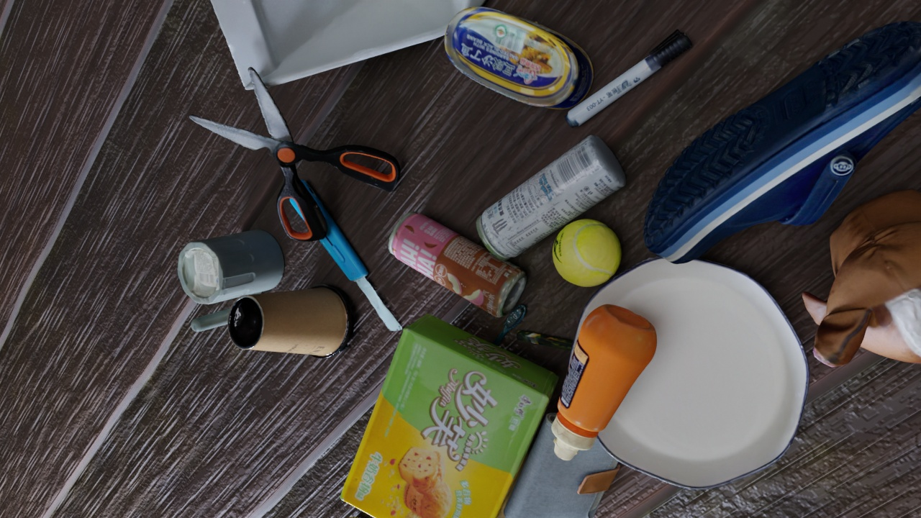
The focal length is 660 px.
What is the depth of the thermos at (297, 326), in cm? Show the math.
Edges: (227, 323), (351, 323)
Actual size parallel to the image plane ≈ 14.8 cm
Size in pixels = 351 - 227 = 124 px
Distance = focal length * actual size / size in pixels = 660 * 14.8 / 124 = 78.8 cm
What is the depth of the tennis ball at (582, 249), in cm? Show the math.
Edges: (551, 252), (621, 252)
Actual size parallel to the image plane ≈ 6.7 cm
Size in pixels = 621 - 551 = 70 px
Distance = focal length * actual size / size in pixels = 660 * 6.7 / 70 = 63.2 cm
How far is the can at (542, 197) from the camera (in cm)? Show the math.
Edges: (482, 243), (614, 156)
Actual size parallel to the image plane ≈ 15.6 cm
Size in pixels = sqrt((614 - 482)^2 + (243 - 156)^2) = 158 px
Distance = focal length * actual size / size in pixels = 660 * 15.6 / 158 = 65.2 cm
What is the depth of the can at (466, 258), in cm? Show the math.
Edges: (393, 228), (518, 300)
Actual size parallel to the image plane ≈ 15.5 cm
Size in pixels = sqrt((518 - 393)^2 + (300 - 228)^2) = 144 px
Distance = focal length * actual size / size in pixels = 660 * 15.5 / 144 = 71.0 cm
